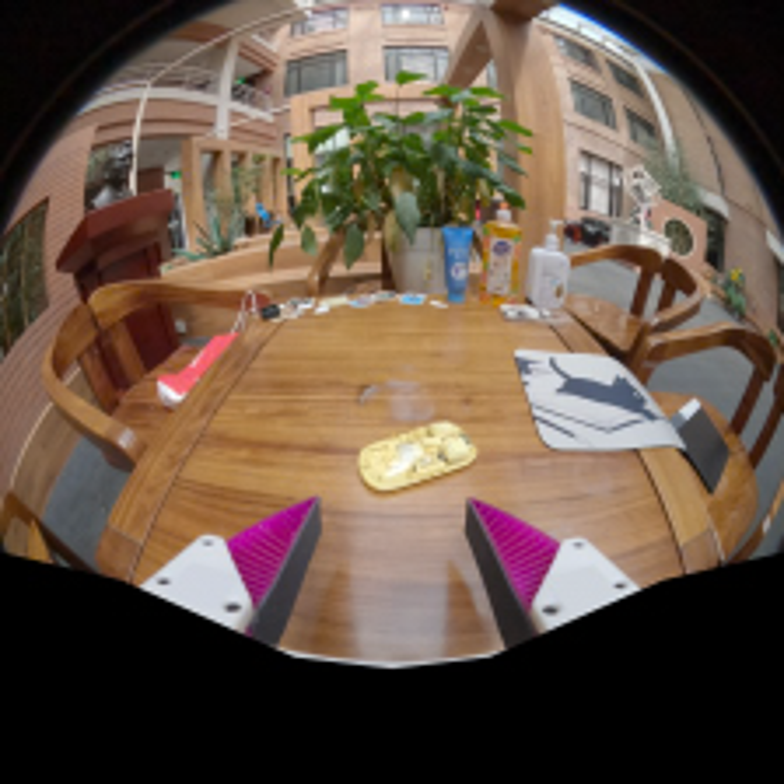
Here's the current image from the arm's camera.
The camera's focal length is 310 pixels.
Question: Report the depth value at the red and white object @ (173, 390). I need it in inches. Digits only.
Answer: 22.7

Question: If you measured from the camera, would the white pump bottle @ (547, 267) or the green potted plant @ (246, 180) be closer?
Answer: white pump bottle

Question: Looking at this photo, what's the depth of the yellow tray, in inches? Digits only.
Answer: 10.9

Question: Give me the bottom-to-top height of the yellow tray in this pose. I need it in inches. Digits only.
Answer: 0.7

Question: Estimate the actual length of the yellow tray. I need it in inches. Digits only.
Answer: 4.1

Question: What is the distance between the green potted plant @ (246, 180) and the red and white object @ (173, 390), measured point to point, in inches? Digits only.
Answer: 238.4

